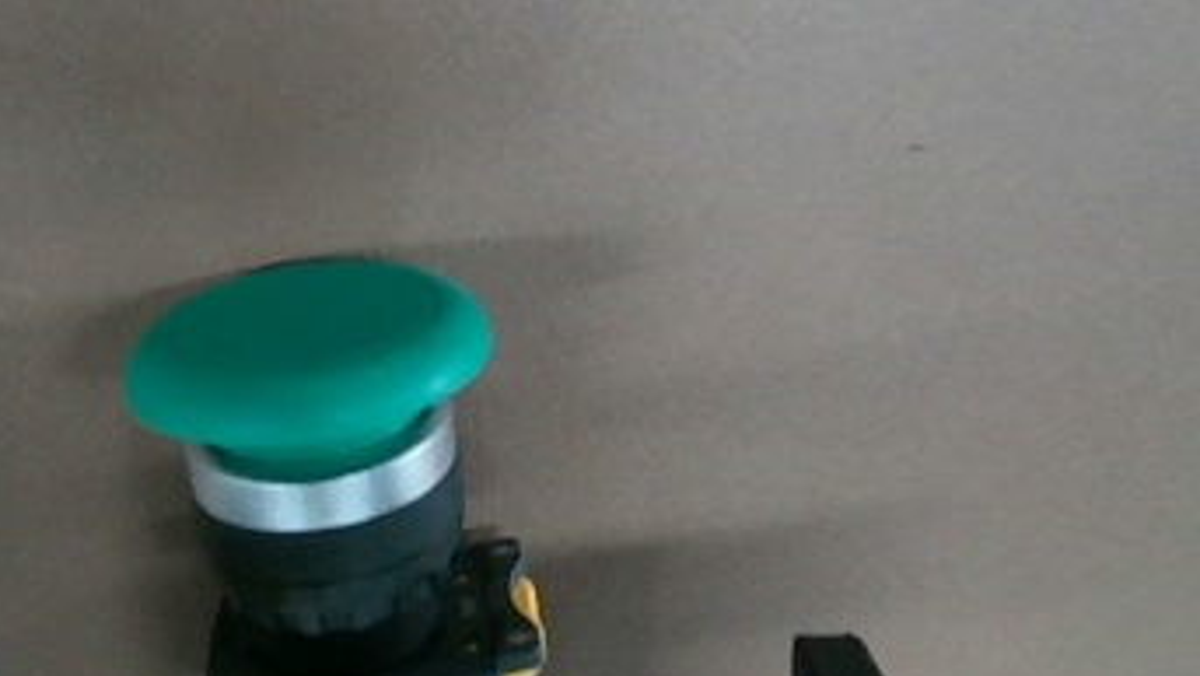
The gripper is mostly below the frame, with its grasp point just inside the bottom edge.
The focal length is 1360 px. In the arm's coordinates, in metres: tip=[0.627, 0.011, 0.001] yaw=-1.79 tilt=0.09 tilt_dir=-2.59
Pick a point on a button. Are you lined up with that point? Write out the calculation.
Button: at (355, 656)
Where the gripper would land: (394, 663)
Gap right in the image ~ -0.004 m
Gap up in the image ~ 0.009 m
Image right, in the arm's axes = (cos(yaw), sin(yaw)) = (cos(-1.79), sin(-1.79)) = (-0.217, -0.976)
Image up, in the arm's axes = (-sin(yaw), cos(yaw)) = (0.976, -0.217)
Move = gap right * image right + gap up * image up = -0.004 * (-0.217, -0.976) + 0.009 * (0.976, -0.217) = (0.010, 0.002) m
New position = tip + move = (0.627, 0.011) + (0.010, 0.002) = (0.637, 0.013) m
Length of the move = sqrt(0.010**2 + 0.002**2) = 0.010 m
Lined up (within 0.02 m)? 0.010 < 0.02, so yes
